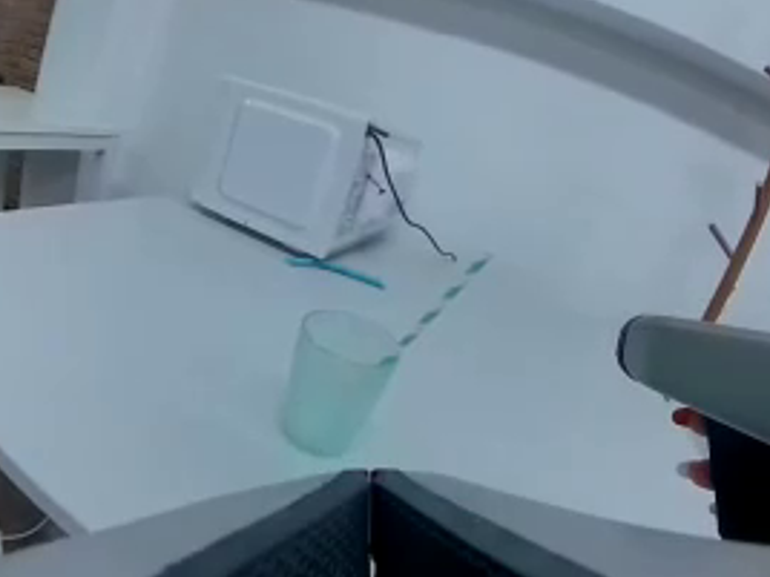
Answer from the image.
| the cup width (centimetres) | 7 |
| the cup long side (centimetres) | 12 |
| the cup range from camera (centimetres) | 29 |
